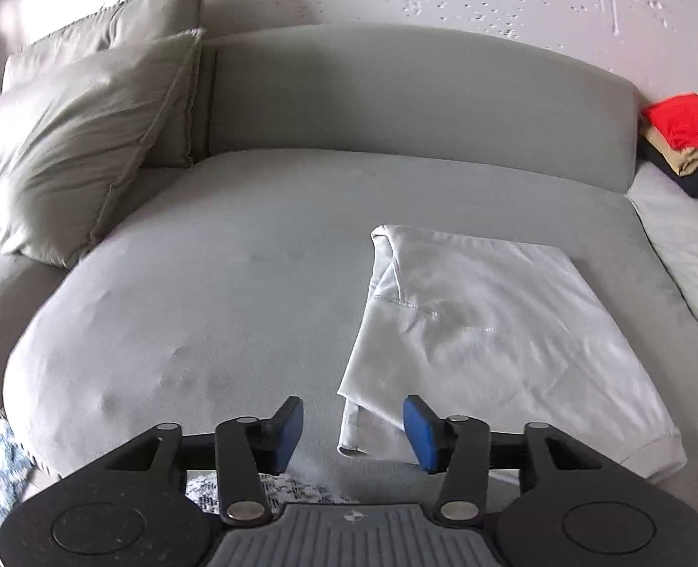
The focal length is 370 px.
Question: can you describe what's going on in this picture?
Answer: a black gripper with blue fingertips is pointed at a grey sofa with a folded pale cloth lying on the seat. there are cushions piled up on the left, and a small stack of red, tan and black fabric at the right edge. behind the sofa is a pale wall with some marks on it.

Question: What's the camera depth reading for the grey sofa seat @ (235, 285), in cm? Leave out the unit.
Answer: 31.8

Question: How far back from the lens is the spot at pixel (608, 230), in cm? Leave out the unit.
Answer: 41.9

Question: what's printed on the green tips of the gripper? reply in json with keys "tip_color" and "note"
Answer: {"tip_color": "blue", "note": "the tips are blue, not green, and no print is visible on them"}

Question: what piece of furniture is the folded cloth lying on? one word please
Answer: sofa

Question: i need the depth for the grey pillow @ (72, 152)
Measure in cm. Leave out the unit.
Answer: 42.2

